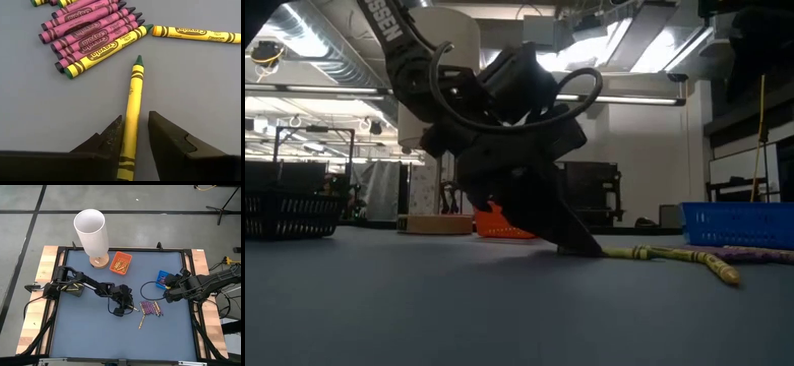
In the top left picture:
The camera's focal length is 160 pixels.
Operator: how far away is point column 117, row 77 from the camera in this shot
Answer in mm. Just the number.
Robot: 105
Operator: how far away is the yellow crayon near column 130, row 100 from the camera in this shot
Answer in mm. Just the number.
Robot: 93
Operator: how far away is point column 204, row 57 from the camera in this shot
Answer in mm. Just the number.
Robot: 118
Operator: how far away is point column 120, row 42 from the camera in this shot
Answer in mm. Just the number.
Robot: 112
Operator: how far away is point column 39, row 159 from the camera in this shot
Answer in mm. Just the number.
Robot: 34
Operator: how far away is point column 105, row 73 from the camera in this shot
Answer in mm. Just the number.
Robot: 106
